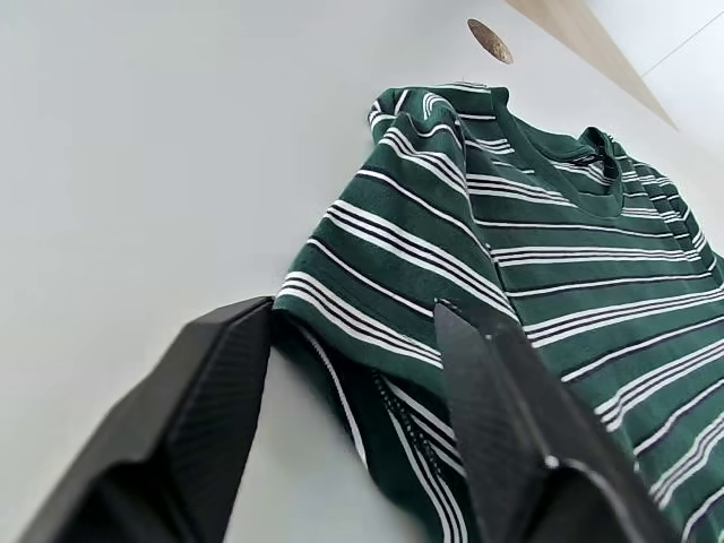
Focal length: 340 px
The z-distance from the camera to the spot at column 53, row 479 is 6.2 centimetres.
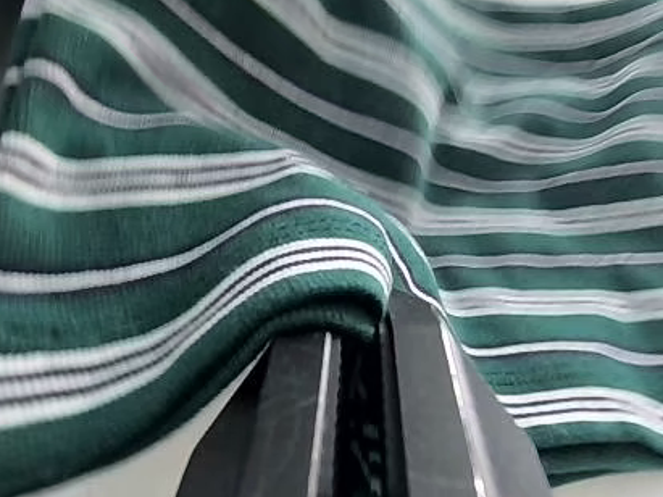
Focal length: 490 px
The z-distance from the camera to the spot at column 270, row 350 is 6.8 centimetres.
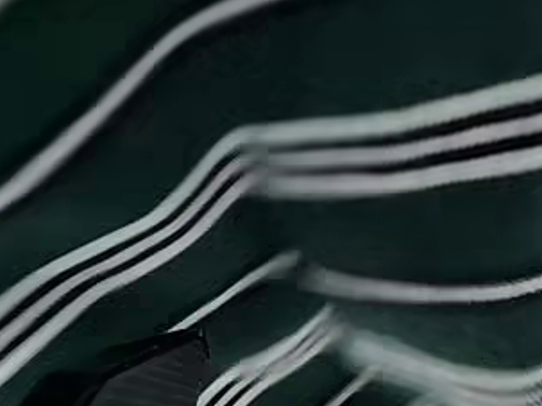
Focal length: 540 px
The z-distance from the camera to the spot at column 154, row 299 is 9.8 centimetres.
